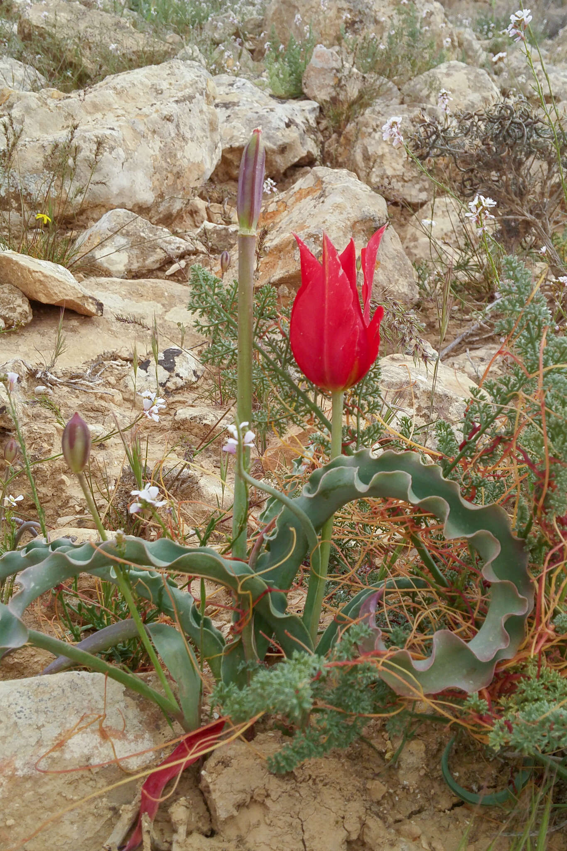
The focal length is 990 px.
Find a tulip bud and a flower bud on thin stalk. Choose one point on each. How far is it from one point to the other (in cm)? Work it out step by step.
Tulip bud: at (251, 184), depth ≈ 39.3 cm
Flower bud on thin stalk: at (246, 313), depth ≈ 40.0 cm
Difference across the image ≈ 5.0 cm
Depth difference = 40.0 − 39.3 = 0.7 cm
Straight-line distance = √(difference across the image² + depth difference²) = √(5.0² + 0.7²) = 5.0 cm
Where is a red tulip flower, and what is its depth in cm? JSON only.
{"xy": [336, 316], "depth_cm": 39.2}
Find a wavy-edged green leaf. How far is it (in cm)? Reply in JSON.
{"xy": [455, 523], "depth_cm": 39.4}
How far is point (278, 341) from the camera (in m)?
0.482
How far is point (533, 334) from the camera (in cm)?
41.8
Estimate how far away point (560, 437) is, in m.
0.388
